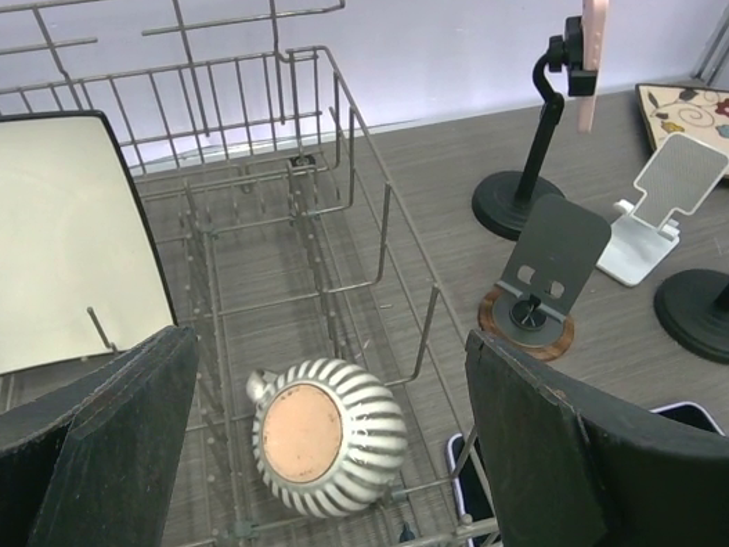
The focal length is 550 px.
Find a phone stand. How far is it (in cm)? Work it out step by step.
Location: (684, 169)
Opposite edges: (612, 275), (700, 143)
Apparent size = sqrt((700 - 612)^2 + (275 - 143)^2) = 159 px
Actual size ≈ 15.4 cm
Distance = focal length * actual size / apparent size = 550 * 15.4 / 159 = 53.3 cm
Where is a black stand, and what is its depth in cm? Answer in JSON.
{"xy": [502, 200], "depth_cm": 63.1}
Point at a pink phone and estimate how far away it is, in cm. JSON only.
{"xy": [595, 6], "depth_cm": 41.5}
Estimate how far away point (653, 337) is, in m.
0.529
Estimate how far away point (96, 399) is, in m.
0.091
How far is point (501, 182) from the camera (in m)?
0.651
